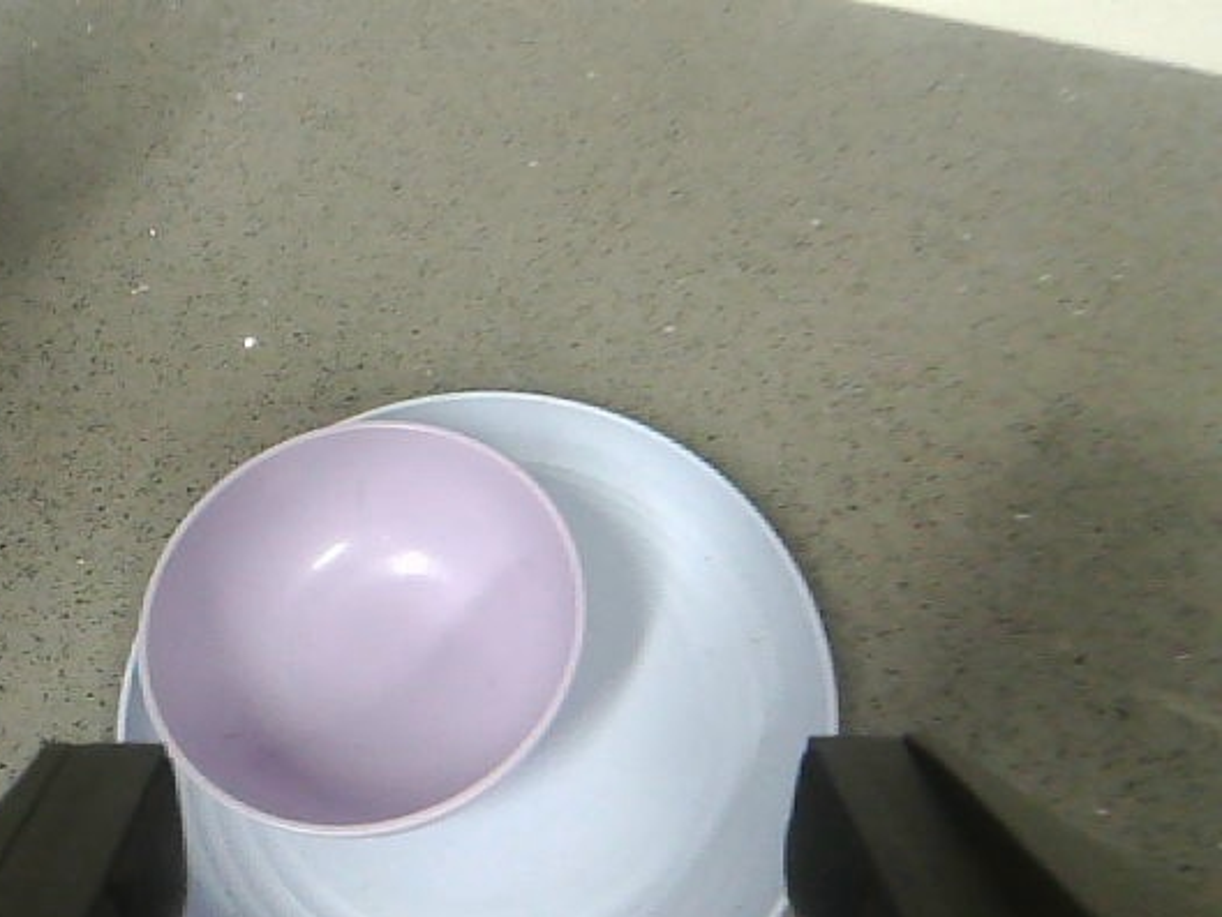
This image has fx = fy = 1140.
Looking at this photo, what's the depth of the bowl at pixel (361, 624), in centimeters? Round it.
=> roughly 39cm
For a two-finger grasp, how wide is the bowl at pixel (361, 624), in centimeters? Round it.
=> roughly 13cm
